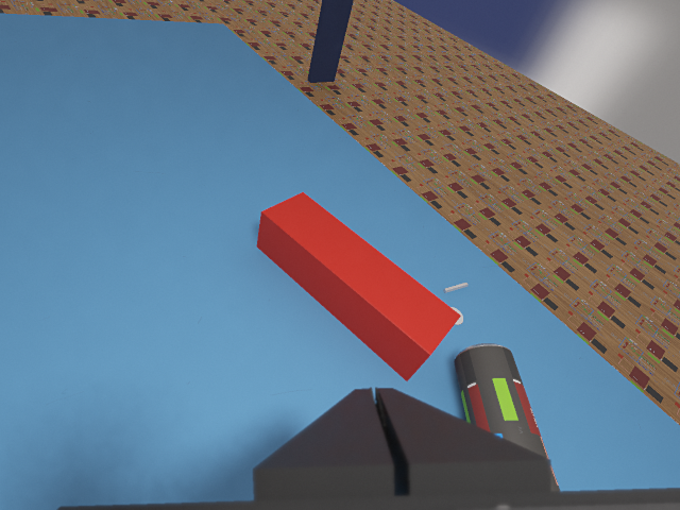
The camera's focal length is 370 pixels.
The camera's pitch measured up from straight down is 45°.
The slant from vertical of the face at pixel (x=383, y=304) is 89°.
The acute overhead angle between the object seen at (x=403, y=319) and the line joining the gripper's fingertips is 42°.
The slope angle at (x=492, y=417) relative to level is 48°.
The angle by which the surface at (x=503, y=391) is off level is 18°.
